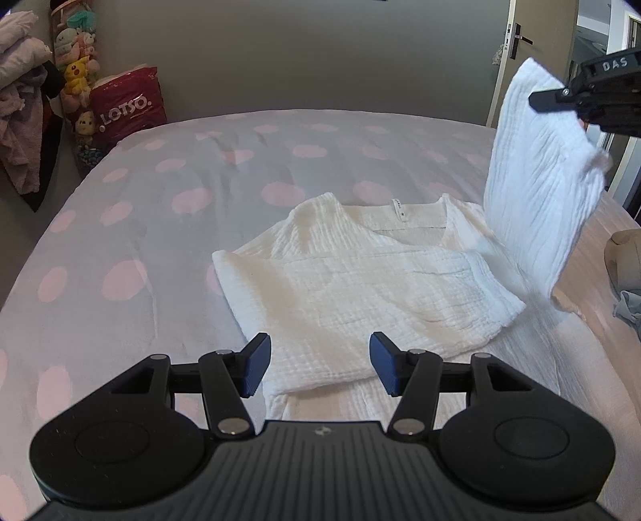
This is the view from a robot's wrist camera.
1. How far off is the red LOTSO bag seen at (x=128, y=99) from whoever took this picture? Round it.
108 cm
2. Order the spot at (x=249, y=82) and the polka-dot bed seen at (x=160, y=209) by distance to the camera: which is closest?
The polka-dot bed seen at (x=160, y=209)
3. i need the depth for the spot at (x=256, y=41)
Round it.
122 cm
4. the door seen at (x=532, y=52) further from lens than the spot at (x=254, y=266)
Yes
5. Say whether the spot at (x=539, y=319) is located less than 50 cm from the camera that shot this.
Yes
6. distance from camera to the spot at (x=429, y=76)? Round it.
144 cm
